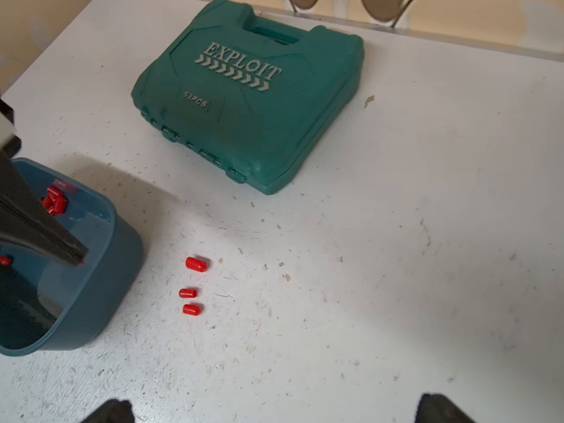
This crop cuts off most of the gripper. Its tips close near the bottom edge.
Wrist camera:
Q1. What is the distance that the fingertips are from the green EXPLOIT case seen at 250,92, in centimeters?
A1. Around 31.6 cm, I'd say.

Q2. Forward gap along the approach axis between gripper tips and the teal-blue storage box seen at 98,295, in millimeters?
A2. Close to 185 mm.

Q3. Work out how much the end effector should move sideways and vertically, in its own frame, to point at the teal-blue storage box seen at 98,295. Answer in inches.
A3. It's 6.8 in left and 3.4 in down in the gripper's frame.

